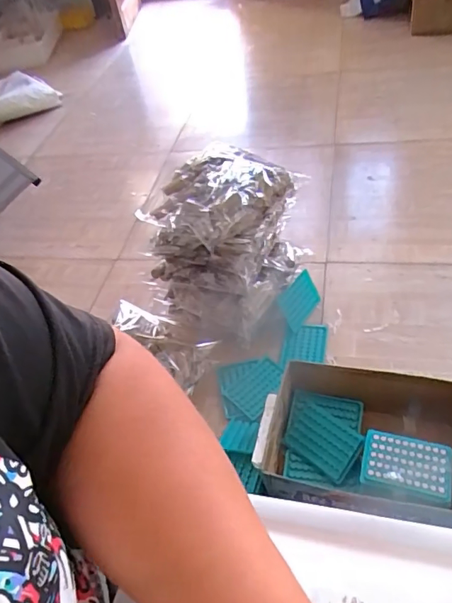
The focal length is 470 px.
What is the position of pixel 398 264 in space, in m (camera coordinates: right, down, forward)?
(0.461, -0.097, 1.268)

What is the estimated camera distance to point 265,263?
1.028 m

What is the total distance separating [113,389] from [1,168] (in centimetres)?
130.0

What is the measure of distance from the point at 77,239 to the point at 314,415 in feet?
2.947

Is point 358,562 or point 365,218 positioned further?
point 365,218

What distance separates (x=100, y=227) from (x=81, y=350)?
1.208 metres

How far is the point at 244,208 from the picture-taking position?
90.1 centimetres

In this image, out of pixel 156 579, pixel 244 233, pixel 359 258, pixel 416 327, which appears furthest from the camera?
pixel 359 258

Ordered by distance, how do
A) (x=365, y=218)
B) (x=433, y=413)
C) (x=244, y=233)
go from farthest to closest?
(x=365, y=218) > (x=244, y=233) > (x=433, y=413)

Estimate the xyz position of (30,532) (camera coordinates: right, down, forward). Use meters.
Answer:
(-0.084, 0.098, 0.202)

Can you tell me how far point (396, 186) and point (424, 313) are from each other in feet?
1.820

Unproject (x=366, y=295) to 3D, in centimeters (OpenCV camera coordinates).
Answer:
(34.9, -1.5, 117.8)

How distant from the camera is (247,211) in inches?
35.94

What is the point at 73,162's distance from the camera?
1.579 meters

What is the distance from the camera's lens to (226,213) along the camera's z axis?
2.922 ft

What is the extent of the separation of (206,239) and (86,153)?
0.961m

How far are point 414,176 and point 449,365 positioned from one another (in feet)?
2.632

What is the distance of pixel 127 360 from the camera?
0.989 ft

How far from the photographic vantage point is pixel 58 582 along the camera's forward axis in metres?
0.214

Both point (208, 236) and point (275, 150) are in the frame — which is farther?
point (275, 150)

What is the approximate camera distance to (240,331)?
3.312 feet

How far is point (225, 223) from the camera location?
0.889 meters

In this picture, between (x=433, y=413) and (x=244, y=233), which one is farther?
(x=244, y=233)
